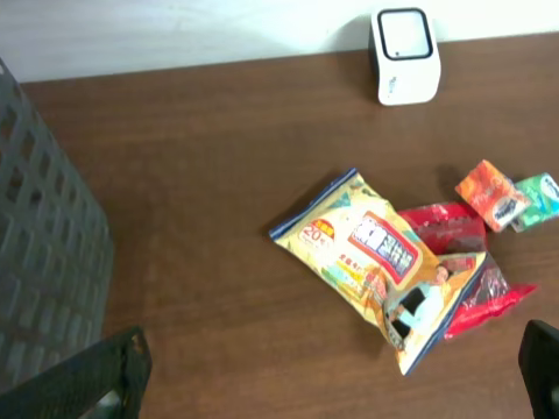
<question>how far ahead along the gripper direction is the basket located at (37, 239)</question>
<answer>168 millimetres</answer>
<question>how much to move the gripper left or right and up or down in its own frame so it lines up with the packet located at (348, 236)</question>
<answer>right by 12 millimetres and down by 134 millimetres</answer>
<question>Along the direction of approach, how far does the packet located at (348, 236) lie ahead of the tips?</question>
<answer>285 millimetres</answer>
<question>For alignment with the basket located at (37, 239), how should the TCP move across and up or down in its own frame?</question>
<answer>left by 221 millimetres and down by 69 millimetres</answer>
